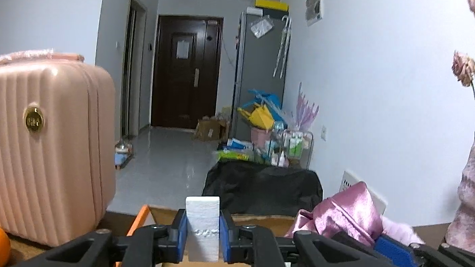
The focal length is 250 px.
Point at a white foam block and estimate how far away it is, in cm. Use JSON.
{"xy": [202, 209], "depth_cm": 14.4}
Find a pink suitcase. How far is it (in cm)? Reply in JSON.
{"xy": [24, 126], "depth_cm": 21.9}
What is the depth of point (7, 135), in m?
0.22
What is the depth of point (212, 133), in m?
4.05
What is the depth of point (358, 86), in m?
1.14
